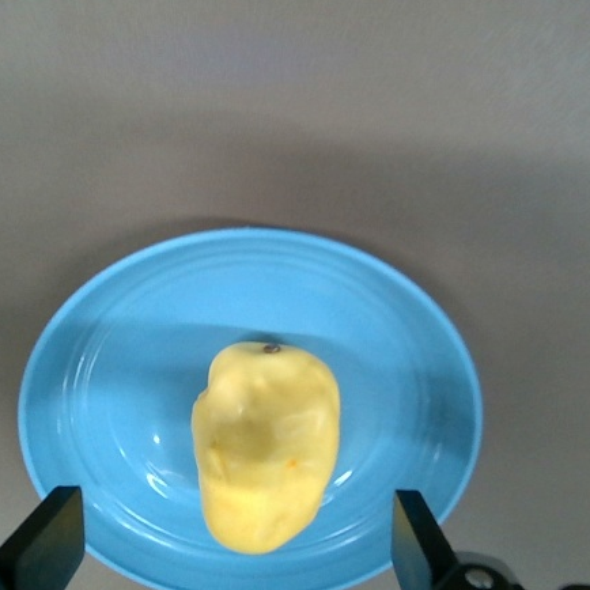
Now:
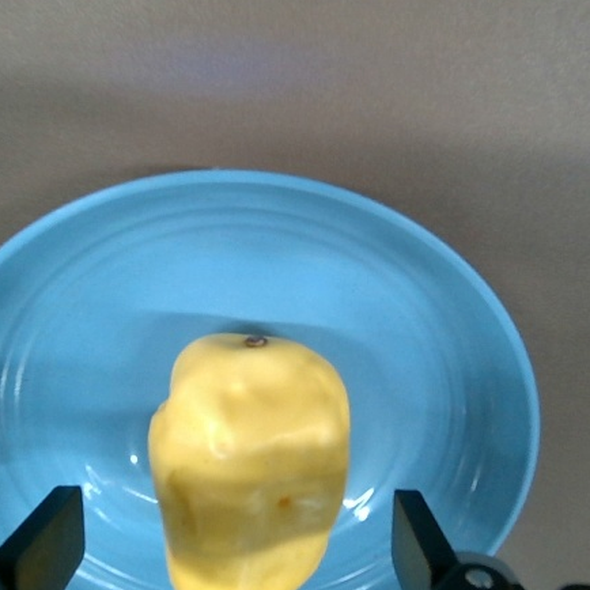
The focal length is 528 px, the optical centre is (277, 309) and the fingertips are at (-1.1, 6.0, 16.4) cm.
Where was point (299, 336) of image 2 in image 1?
[303, 343]
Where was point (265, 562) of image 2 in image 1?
[277, 508]
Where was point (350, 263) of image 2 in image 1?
[341, 289]
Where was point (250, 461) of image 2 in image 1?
[268, 435]
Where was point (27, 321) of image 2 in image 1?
[97, 332]
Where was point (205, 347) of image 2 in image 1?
[236, 352]
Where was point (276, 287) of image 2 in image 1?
[286, 307]
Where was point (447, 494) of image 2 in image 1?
[416, 464]
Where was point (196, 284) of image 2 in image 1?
[227, 304]
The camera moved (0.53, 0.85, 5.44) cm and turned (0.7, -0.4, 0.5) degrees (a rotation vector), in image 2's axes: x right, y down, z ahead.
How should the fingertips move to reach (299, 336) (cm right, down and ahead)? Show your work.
Match in image 1: (303, 343)
Lens distortion: small
Without the rotation = (303, 343) rotated by (-0.7, 0.4, -0.5) degrees = (307, 349)
Parallax in y = 349 - 336 = 13 px
Pixels from centre = 349 - 309 = 40 px
Depth = (focal length * move down - pixels from centre * move ahead) / parallax = (528 * 0.85 - 40 * 5.44) / 13 = (448.8 - 217.6) / 13 = 231.2 / 13 = 17.8 cm
Right of the camera = (x - centre x) * depth / focal length = (299 - 277) * 17.8 / 528 = 0.7 cm
Down from the camera = (y - centre y) * depth / focal length = (336 - 309) * 17.8 / 528 = 0.9 cm
Offset = (right, down, depth) - fingertips = (0.7, 0.9, 17.8) - (-1.1, 6.0, 16.4) = (1.8, -5.1, 1.4) cm
Between the fingers? no
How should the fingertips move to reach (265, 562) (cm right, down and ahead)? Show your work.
Match in image 1: (277, 508)
Lens distortion: small
Without the rotation = (277, 508) rotated by (-0.7, 0.4, -0.5) degrees = (282, 515)
Parallax in y = 515 - 562 = -47 px
Pixels from centre = 515 - 309 = 206 px
Depth = (focal length * move down - pixels from centre * move ahead) / parallax = (528 * 0.85 - 206 * 5.44) / (-47) = (448.8 - 1120.64) / (-47) = -671.84 / (-47) = 14.3 cm
Right of the camera = (x - centre x) * depth / focal length = (265 - 277) * 14.3 / 528 = -0.3 cm
Down from the camera = (y - centre y) * depth / focal length = (562 - 309) * 14.3 / 528 = 6.9 cm
Offset = (right, down, depth) - fingertips = (-0.3, 6.9, 14.3) - (-1.1, 6.0, 16.4) = (0.8, 0.9, -2.1) cm
Between the fingers? yes
